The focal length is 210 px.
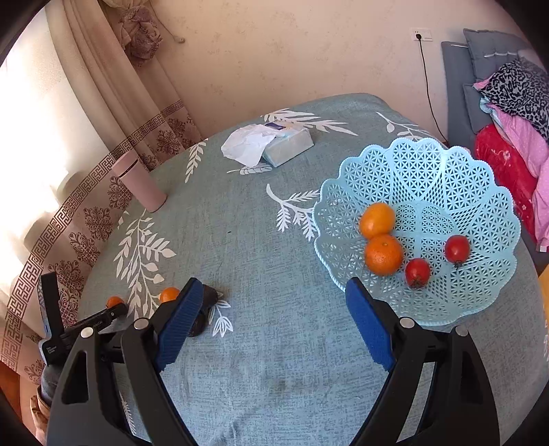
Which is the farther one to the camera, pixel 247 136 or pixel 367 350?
pixel 247 136

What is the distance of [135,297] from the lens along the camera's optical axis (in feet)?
0.964

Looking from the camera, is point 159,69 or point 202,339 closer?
point 202,339

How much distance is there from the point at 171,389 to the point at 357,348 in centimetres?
21.0

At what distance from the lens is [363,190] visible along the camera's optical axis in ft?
0.779

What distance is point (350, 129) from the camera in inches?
14.84

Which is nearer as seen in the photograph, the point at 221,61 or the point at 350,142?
the point at 350,142

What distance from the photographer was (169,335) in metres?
0.071

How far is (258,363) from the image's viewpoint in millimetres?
171

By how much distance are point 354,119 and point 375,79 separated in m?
0.907

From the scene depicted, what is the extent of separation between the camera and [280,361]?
16.7 centimetres

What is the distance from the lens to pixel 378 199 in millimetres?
235

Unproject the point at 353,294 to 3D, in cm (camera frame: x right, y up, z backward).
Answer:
(4.3, -3.7, -10.3)

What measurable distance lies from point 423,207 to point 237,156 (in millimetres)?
337

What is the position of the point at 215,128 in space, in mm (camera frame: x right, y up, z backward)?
(-341, 584, -1160)

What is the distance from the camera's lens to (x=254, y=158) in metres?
0.355

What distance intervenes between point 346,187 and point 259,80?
1.055 meters

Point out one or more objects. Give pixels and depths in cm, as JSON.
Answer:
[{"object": "light blue lattice basket", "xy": [446, 172], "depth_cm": 18.5}, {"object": "tissue pack", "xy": [271, 144], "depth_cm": 34.8}, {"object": "held orange", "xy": [115, 302], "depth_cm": 26.5}]
